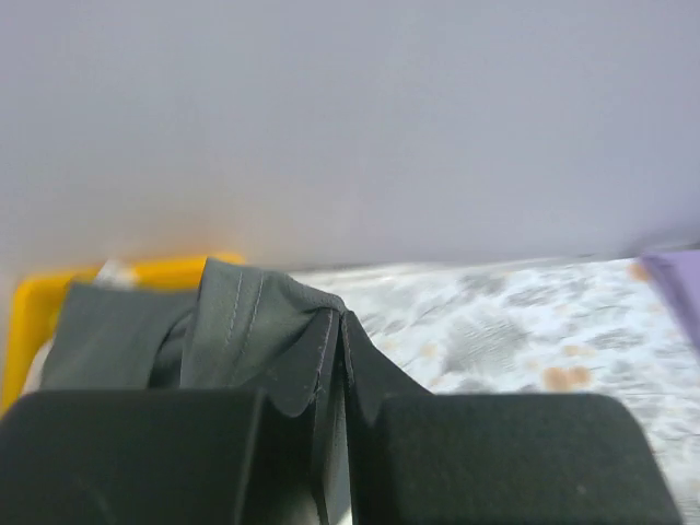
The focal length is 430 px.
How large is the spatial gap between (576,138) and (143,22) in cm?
43.4

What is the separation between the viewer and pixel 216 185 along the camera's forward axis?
16.53 inches

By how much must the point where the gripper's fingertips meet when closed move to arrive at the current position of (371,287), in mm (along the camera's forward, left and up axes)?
(476, -45, -12)

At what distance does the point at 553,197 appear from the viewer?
567 millimetres

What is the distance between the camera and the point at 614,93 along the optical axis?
417 millimetres

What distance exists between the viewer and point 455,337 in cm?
60.8

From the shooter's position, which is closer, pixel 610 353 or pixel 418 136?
pixel 418 136

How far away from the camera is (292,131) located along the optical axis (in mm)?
378

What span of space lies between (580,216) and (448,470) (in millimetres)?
691

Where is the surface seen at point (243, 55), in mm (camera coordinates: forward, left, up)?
(303, 70, 150)

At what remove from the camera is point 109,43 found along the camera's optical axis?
0.274 m

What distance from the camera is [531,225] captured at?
2.040ft

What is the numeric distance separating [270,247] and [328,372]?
463 millimetres

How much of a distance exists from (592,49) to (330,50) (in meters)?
0.230

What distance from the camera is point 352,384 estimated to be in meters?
0.082

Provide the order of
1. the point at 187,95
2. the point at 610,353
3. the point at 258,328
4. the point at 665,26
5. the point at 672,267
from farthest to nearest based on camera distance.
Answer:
the point at 672,267 > the point at 610,353 > the point at 665,26 > the point at 187,95 > the point at 258,328

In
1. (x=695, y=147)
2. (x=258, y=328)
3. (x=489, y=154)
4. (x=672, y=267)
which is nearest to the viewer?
(x=258, y=328)

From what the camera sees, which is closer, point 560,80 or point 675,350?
point 560,80

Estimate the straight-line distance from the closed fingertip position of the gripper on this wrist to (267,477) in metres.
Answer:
0.113

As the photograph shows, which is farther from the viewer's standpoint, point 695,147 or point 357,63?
point 695,147

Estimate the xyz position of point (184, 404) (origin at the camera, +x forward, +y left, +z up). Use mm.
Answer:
(33, 12, -11)

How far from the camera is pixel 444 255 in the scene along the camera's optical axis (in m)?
0.651

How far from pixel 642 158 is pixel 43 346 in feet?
2.423

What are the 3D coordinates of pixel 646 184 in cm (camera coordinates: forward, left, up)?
(58.4, -42.1, 11.3)

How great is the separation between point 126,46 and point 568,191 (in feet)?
1.729

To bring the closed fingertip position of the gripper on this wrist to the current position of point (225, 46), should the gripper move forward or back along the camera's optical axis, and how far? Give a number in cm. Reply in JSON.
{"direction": "forward", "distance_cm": 14.5}

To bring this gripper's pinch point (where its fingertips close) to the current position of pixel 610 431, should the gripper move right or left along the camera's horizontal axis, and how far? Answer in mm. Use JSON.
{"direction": "right", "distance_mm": 21}
